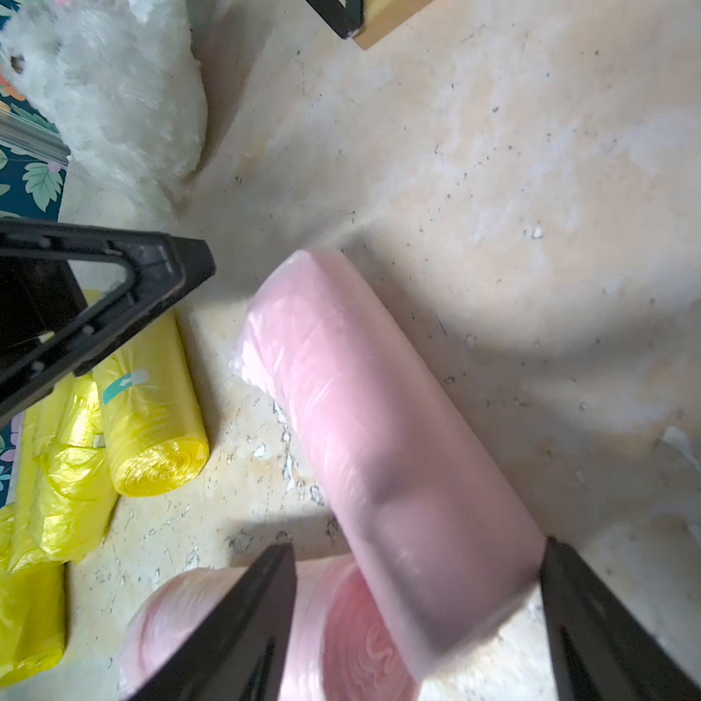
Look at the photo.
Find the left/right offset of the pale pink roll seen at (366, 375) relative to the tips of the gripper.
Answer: 1.8 cm to the left.
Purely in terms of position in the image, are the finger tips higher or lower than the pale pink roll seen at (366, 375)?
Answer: Lower.
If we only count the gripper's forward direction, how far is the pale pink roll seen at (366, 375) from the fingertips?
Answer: 4.3 cm.
